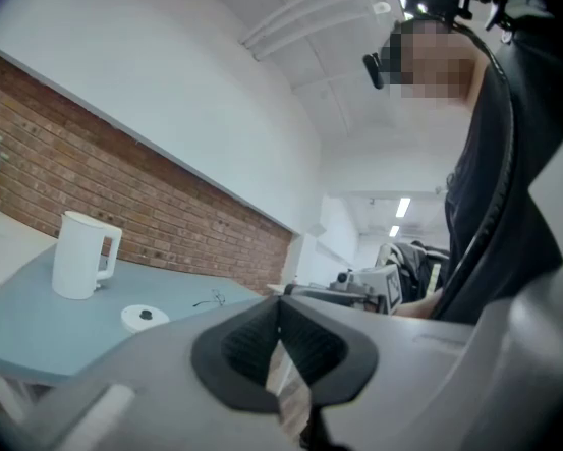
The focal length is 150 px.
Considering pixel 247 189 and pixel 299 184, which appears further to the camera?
pixel 299 184

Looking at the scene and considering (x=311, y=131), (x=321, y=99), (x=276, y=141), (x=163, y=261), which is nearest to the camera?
(x=163, y=261)

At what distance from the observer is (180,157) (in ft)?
2.41

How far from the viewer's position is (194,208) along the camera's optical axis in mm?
978

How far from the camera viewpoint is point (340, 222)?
3.59 meters

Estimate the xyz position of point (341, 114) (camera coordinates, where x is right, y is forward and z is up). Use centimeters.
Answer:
(86.0, 179.9, 154.1)

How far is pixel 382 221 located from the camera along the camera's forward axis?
4.33m

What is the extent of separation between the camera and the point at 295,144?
1.72 meters

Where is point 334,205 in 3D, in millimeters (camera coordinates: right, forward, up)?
(1103, 3110, 419)

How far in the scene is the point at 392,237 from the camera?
460.6 centimetres

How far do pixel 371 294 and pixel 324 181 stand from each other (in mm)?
2113

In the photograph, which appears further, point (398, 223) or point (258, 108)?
point (398, 223)

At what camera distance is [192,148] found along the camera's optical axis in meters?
0.79

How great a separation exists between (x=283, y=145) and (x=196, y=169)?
1.02 m

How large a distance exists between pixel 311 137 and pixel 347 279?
2286mm

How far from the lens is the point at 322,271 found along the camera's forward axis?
3.28 m

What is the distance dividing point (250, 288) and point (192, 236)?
853 millimetres

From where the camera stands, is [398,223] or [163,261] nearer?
[163,261]

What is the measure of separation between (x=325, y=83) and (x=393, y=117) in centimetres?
107.5

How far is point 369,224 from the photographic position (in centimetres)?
478.1

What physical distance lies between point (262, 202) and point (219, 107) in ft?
2.73

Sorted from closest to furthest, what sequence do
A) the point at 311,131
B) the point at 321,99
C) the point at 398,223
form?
the point at 321,99
the point at 311,131
the point at 398,223

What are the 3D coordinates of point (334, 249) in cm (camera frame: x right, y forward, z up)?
(119.8, 338.9, -55.5)
